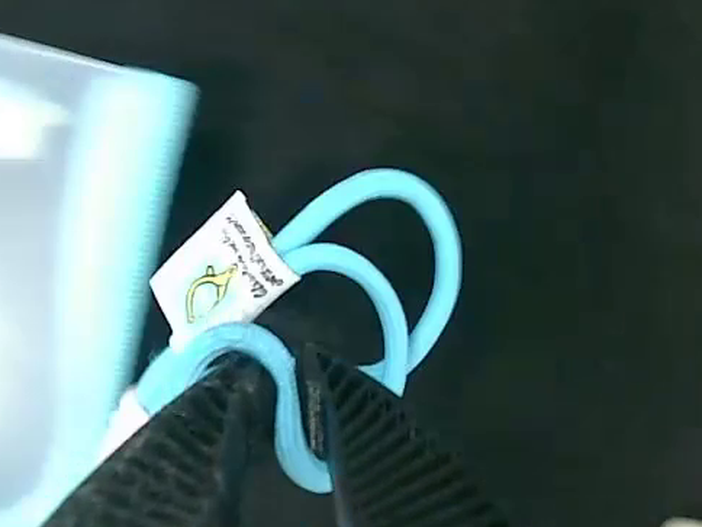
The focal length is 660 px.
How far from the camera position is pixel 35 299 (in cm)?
17.3

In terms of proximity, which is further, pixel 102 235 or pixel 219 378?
pixel 102 235

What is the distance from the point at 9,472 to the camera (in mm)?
173

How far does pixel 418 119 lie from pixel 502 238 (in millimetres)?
45

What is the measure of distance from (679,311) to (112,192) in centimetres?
18.1

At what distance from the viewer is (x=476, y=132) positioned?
0.666 ft

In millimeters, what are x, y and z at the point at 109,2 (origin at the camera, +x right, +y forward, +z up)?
(-65, 178, 70)

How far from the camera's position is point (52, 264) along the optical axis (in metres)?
0.174

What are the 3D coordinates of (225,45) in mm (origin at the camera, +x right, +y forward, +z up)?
(-35, 185, 61)

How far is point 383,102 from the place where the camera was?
0.196m

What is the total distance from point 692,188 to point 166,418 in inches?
7.34

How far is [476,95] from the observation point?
20.3cm

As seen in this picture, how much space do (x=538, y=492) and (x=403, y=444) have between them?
0.126m

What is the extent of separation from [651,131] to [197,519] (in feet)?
0.616

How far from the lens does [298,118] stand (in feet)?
0.624

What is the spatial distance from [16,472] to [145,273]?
0.063m

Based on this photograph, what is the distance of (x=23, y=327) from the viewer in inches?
6.80

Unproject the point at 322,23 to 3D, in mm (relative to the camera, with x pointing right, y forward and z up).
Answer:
(-8, 191, 69)

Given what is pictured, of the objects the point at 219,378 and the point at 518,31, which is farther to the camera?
the point at 518,31

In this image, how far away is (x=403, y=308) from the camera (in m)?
0.197
